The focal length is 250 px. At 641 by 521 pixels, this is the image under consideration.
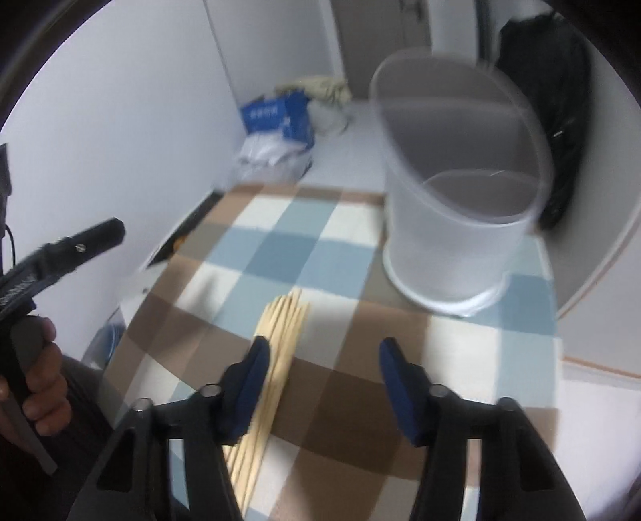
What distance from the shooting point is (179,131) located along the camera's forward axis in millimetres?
802

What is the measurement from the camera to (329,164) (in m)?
1.19

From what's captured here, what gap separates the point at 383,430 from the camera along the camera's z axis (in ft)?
0.45

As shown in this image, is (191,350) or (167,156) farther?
(167,156)

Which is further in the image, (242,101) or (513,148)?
(242,101)

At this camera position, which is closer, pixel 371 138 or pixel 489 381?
pixel 489 381

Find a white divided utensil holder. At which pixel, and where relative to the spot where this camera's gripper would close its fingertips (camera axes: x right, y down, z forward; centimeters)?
[461, 192], offset (6.9, -8.0, -2.1)

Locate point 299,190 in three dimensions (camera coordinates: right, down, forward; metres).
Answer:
(-0.036, -0.119, 0.320)

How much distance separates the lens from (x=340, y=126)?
139.8cm

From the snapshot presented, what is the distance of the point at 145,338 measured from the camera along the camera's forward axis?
211mm

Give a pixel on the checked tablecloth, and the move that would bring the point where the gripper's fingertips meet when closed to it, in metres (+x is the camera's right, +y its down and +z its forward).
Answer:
(337, 249), offset (0.010, -0.065, 0.115)

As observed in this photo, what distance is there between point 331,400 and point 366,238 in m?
0.16

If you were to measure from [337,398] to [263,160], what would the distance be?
1148 millimetres

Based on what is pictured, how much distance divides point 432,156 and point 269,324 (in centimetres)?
17.5

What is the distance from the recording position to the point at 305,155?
113.8cm

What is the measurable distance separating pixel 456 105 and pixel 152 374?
330 millimetres

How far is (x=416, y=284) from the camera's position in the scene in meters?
0.18

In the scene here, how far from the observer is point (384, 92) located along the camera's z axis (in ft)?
0.37

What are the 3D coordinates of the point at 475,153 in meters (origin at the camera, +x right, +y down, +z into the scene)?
(0.094, -0.079, 0.120)
